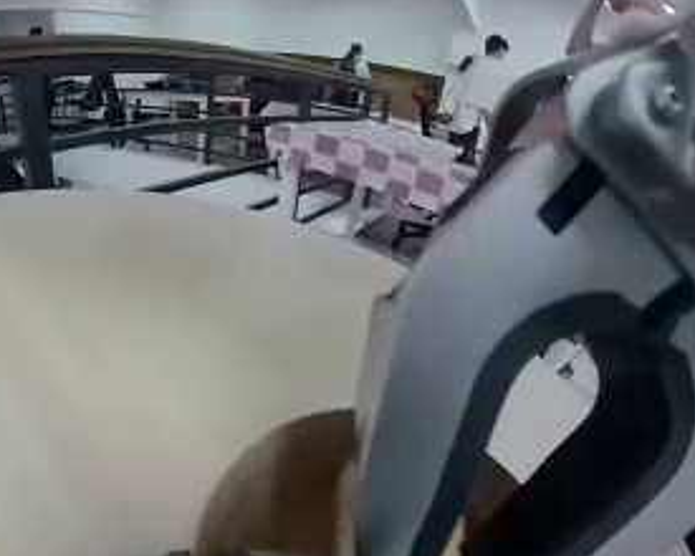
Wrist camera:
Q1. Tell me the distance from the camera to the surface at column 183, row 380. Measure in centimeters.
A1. 20.3cm

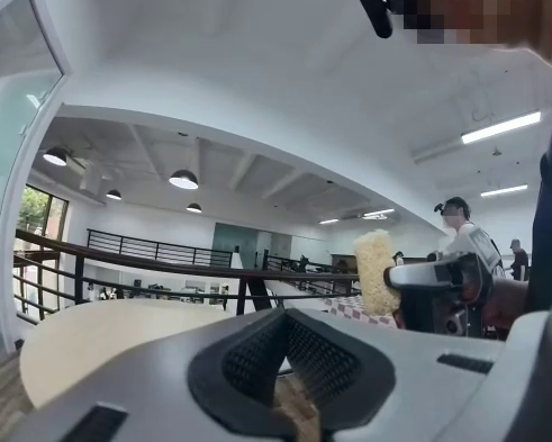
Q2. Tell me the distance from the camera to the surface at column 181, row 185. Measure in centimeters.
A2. 257.3cm

